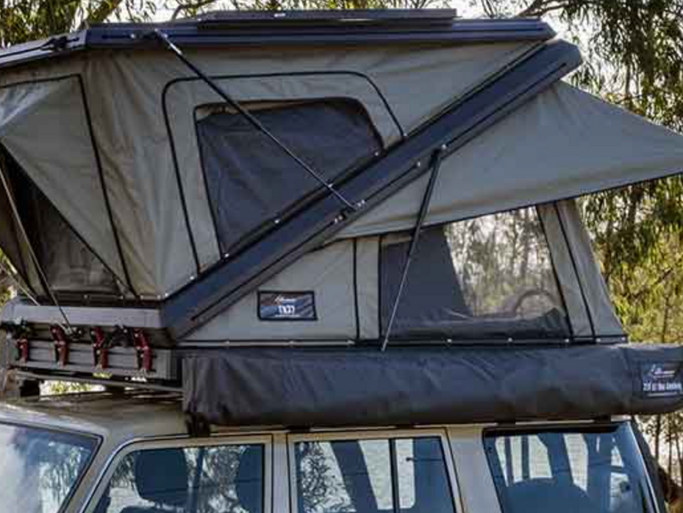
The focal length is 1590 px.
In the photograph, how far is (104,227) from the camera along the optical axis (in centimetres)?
666

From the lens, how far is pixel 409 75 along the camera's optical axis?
7.06 m

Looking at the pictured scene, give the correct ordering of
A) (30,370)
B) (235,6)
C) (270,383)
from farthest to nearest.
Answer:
(235,6)
(30,370)
(270,383)

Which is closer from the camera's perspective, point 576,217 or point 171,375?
point 171,375

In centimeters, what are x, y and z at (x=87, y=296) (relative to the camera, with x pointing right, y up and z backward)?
(-110, -17, -685)

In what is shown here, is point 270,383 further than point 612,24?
No

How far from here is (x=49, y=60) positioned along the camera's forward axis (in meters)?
6.65

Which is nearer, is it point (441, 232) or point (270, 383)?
point (270, 383)

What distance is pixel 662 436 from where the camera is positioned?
64.8 ft

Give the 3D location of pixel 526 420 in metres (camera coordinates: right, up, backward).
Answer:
(0.77, -0.68, -6.62)

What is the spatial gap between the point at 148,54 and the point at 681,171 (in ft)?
8.63

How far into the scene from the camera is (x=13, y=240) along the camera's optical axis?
742 cm

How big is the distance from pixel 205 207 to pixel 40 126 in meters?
0.77

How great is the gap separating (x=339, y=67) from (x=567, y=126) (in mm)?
1156

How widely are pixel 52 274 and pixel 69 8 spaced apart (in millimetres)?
4709

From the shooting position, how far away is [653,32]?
14.1 meters

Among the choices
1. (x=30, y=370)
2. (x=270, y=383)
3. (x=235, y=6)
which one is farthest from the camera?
(x=235, y=6)

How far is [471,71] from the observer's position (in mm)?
7228

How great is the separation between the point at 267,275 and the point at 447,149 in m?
1.10

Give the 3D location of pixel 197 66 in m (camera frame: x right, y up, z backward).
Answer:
(-0.59, 0.78, -6.51)

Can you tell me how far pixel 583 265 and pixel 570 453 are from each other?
95cm

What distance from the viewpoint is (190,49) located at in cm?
644

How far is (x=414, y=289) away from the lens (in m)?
6.91
